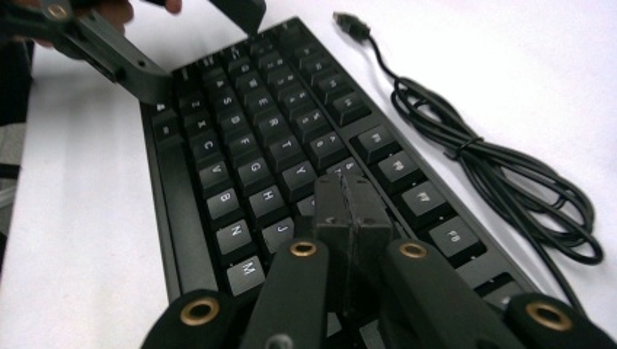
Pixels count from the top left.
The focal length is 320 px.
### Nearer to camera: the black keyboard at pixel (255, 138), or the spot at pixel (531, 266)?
The spot at pixel (531, 266)

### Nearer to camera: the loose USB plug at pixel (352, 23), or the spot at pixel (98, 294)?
The spot at pixel (98, 294)

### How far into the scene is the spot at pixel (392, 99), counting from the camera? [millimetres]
~188 mm

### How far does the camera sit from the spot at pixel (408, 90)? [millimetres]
~188 mm

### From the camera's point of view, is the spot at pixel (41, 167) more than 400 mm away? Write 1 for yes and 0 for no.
0

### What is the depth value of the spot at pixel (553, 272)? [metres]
~0.122 m

